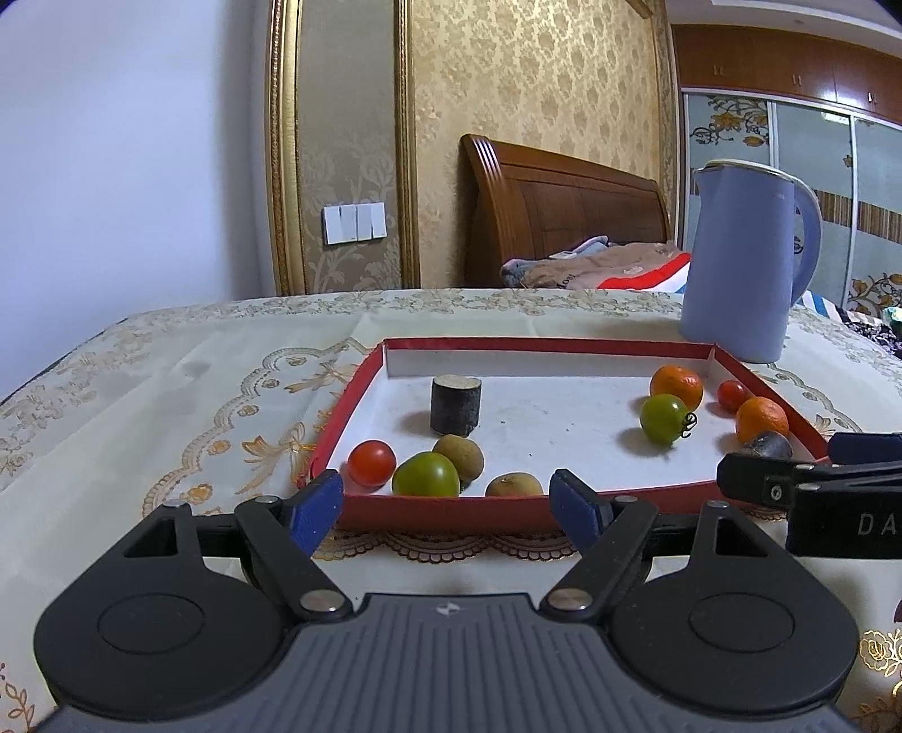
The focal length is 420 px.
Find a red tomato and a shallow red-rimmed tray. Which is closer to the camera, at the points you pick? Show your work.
Red tomato: pixel (372, 463), depth ≈ 22.4 cm
Shallow red-rimmed tray: pixel (541, 346), depth ≈ 35.4 cm
Compare the depths: 22.4 < 35.4
Closer: red tomato
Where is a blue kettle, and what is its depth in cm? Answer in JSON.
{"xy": [745, 264], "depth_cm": 37.5}
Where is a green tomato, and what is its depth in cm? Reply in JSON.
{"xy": [424, 475], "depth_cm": 20.1}
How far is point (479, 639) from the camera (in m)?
0.052
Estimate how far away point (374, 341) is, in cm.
44.5
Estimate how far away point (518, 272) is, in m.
1.181
